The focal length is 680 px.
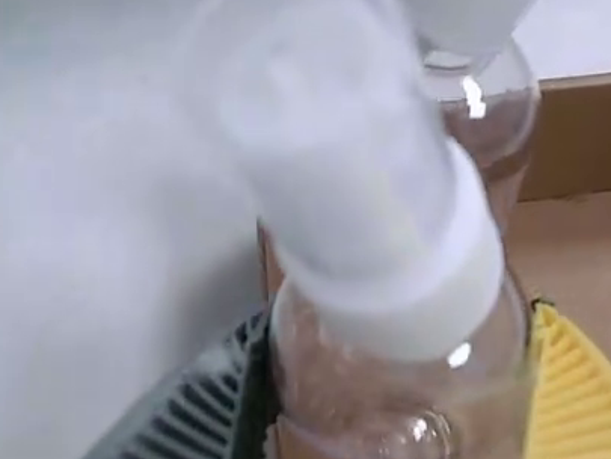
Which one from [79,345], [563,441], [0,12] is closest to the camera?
[563,441]

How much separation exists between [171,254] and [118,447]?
5.46 inches

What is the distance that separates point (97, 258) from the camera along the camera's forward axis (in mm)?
234

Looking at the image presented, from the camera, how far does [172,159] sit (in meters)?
0.259

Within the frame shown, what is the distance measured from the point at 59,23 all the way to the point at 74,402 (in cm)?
18.6

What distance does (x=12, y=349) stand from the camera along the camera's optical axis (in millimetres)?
216

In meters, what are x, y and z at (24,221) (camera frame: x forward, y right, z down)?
(0.247, -0.097, -0.003)

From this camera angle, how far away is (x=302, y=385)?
0.371 feet

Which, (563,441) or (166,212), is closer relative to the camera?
(563,441)

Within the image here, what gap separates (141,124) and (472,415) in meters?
0.200

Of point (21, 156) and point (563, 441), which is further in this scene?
point (21, 156)

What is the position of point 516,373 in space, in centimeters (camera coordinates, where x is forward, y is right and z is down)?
(10.9, 3.4, 2.4)

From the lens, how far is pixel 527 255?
0.774 feet

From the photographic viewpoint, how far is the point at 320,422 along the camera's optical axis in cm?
11.2

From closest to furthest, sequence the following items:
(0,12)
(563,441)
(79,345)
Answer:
(563,441) < (79,345) < (0,12)

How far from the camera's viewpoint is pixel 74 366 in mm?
211

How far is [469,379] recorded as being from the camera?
4.14 inches

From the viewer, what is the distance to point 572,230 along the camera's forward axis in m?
0.240

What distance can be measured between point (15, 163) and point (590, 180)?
0.700ft

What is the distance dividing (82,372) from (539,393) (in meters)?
0.147

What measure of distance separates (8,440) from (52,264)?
2.28 inches

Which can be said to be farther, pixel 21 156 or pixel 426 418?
pixel 21 156

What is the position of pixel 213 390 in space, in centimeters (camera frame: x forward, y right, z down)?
(10.9, -1.4, 2.5)
